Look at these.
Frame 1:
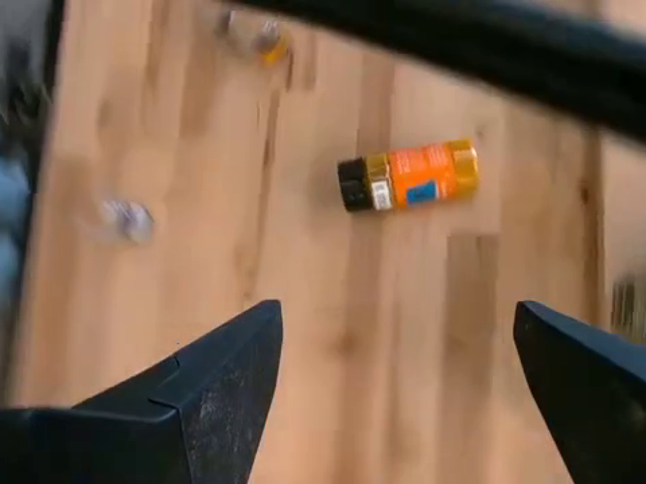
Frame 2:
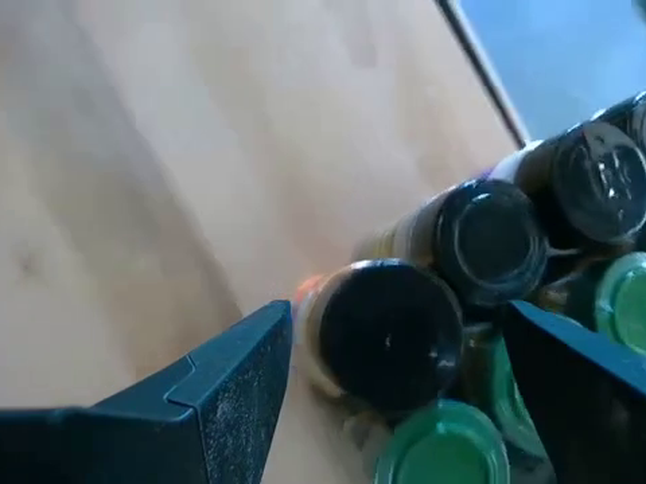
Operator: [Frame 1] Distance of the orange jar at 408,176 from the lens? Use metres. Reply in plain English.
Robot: Somewhere near 0.345 metres.
